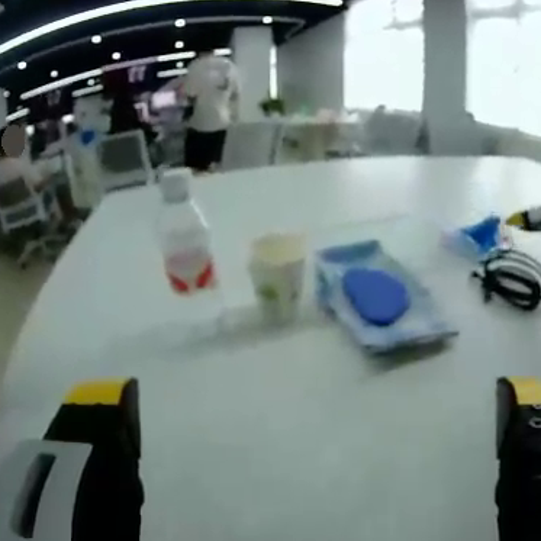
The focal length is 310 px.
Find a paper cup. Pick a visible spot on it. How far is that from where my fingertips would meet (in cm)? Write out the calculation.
Where the fingertips would meet: at (309, 370), depth ≈ 12.4 cm
Paper cup: at (279, 253), depth ≈ 34.4 cm
Forward = object depth − fingertip depth = 34.4 − 12.4 = 22.0 cm
Right of the fingertips ≈ -3.8 cm
Down from the fingertips ≈ -4.9 cm
Total distance = √(forward² + right² + down²) = √(22.0² + (-3.8)² + (-4.9)²) = 22.9 cm
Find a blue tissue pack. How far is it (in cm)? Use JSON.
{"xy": [372, 295], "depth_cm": 36.2}
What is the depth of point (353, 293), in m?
0.365
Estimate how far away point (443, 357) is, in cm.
28.0
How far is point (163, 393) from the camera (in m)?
0.237
